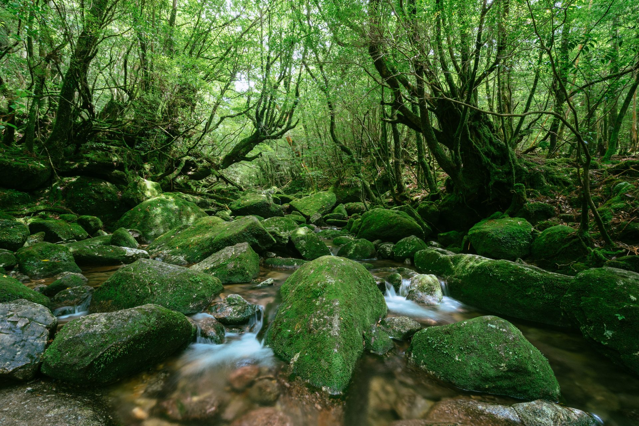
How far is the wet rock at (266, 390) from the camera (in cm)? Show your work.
Edges: (248, 391), (280, 391)
True size ≈ 30.1 cm
Apparent size = 280 - 248 = 32 px
Focal length ≈ 270 px
Distance from the camera = focal length × true size / apparent size = 270 × 30.1 / 32 = 254.0 cm
